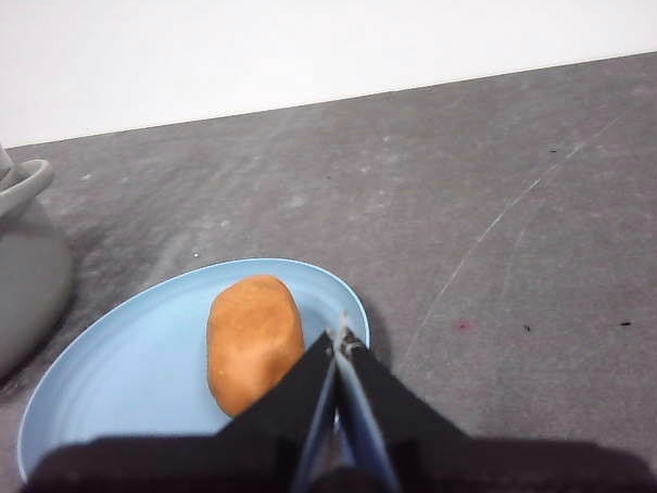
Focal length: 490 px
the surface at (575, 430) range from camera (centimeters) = 22.8
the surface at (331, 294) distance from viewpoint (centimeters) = 32.5
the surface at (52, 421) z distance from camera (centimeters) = 28.5
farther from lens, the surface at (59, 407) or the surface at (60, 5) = surface at (60, 5)
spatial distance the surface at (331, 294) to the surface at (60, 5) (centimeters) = 74.3
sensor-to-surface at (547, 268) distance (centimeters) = 32.9
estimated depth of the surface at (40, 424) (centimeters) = 27.9
